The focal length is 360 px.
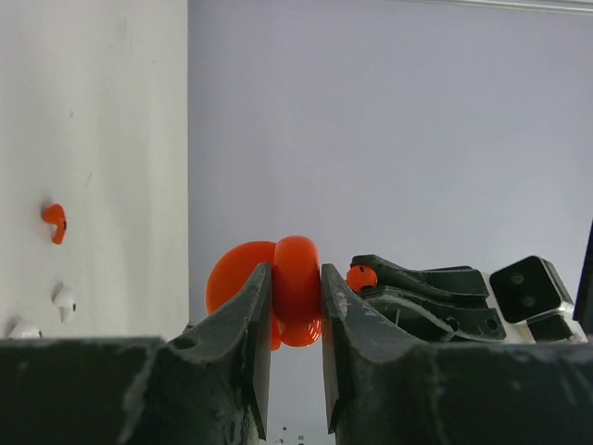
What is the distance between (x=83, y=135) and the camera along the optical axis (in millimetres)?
314

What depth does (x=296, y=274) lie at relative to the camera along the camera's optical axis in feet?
0.47

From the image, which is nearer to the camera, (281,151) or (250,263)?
(250,263)

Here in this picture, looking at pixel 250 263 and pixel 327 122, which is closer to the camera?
pixel 250 263

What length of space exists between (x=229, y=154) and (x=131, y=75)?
0.34 meters

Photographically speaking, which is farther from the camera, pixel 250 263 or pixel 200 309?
pixel 200 309

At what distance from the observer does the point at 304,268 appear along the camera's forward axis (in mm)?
144

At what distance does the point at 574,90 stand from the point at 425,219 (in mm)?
418

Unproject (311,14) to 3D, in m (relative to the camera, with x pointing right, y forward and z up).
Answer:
(0.019, 0.712, 0.411)

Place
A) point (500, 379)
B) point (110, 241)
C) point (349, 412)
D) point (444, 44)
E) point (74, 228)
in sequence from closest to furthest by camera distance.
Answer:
point (500, 379)
point (349, 412)
point (74, 228)
point (110, 241)
point (444, 44)

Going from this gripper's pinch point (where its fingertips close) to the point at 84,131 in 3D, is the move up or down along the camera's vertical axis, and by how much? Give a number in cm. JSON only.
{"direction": "up", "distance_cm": 9.9}

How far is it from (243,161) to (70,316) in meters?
0.51

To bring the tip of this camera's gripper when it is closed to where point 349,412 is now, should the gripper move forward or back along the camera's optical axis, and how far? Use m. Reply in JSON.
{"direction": "back", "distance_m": 0.077}

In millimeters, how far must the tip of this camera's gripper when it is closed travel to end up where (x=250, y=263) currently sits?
25

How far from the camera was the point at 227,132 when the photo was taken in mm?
740

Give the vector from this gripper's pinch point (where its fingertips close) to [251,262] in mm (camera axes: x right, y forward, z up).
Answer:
(-21, 14, 1)

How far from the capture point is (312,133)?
749 millimetres

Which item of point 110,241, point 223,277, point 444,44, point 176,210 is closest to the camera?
point 223,277

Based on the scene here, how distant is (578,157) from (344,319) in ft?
3.07

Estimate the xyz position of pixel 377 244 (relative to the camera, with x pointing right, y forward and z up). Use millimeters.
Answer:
(165, 794, -49)

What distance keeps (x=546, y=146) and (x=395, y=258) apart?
408 millimetres

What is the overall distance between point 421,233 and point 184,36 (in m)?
0.61

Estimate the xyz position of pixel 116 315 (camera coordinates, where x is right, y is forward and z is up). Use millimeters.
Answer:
(-204, 392, -103)

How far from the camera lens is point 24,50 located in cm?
23.8

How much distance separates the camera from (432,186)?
779mm

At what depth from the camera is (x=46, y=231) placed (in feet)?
0.88

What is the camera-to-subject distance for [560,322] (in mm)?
243
